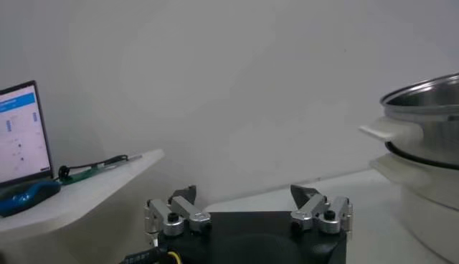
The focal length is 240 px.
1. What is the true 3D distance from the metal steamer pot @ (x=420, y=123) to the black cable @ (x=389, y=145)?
8.4 cm
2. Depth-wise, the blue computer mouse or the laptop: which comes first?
the blue computer mouse
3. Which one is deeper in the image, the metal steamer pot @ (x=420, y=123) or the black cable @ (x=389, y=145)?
the black cable
